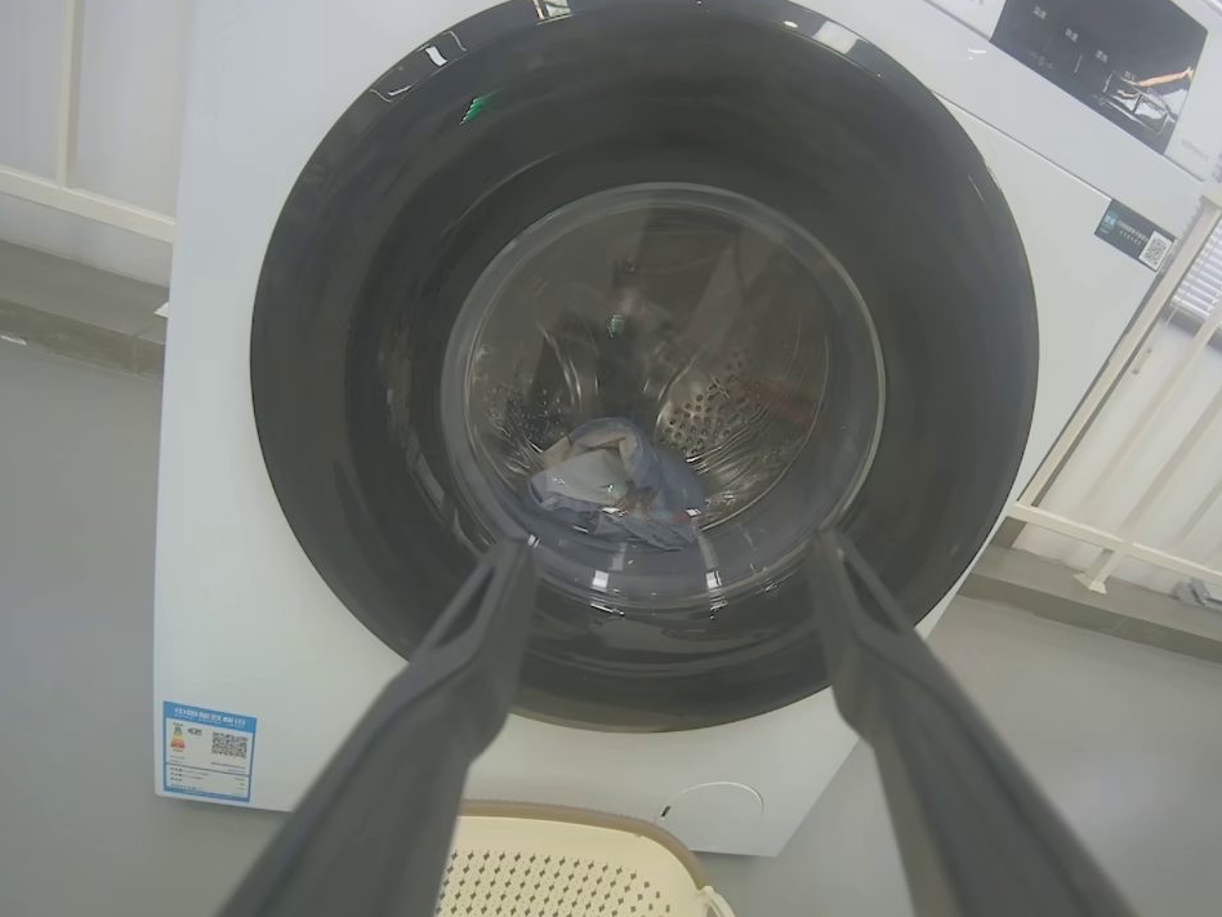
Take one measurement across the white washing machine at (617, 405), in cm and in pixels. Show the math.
Physical span ≈ 58.4 cm
Endpoints: (165, 385), (1061, 426)
Apparent span = √((1061 − 165)² + (426 − 385)²) = 897 px
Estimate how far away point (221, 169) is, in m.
0.303
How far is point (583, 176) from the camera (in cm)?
32.9
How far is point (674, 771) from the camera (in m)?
0.540
